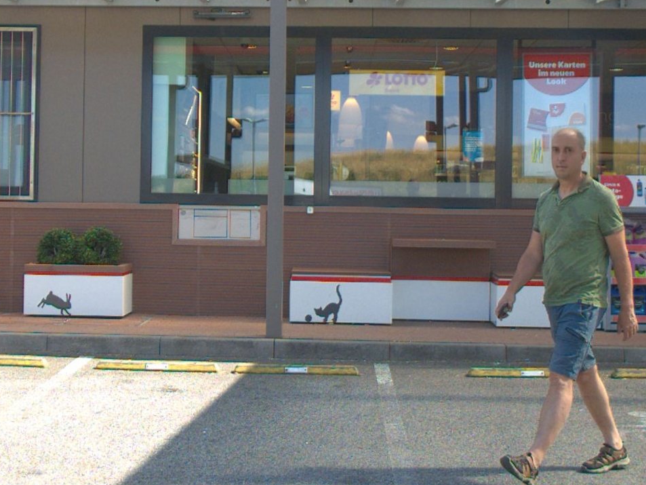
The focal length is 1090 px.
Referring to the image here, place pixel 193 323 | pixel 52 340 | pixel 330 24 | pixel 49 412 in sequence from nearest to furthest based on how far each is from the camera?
pixel 49 412, pixel 52 340, pixel 193 323, pixel 330 24

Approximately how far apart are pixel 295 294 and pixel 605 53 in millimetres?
5714

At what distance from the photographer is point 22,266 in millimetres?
11266

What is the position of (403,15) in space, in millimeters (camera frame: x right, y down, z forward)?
(833, -2221, 11224)

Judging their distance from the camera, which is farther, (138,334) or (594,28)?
(594,28)

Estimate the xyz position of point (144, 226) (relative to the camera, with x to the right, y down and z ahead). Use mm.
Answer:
(-1844, -149, 11266)

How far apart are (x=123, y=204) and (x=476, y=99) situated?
28.6ft

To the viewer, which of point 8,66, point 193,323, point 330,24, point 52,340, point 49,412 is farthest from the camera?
point 8,66

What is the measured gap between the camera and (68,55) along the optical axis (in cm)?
1125

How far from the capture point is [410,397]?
7926 mm

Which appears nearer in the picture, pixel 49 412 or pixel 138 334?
pixel 49 412

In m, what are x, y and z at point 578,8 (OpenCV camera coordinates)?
(2.60, -2.27, 11.17)

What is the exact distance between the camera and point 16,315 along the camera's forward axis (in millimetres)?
10822

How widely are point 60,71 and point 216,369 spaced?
13.4 ft

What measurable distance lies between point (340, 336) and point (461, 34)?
11.1 ft

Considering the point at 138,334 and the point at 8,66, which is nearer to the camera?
the point at 138,334

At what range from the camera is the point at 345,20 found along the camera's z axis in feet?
36.8

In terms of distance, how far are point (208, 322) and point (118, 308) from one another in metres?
0.95

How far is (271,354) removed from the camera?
946 centimetres

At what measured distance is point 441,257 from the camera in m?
11.2

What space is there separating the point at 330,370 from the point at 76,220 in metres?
3.74

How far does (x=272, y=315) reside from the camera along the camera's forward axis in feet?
31.7

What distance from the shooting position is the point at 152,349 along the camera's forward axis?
953 centimetres
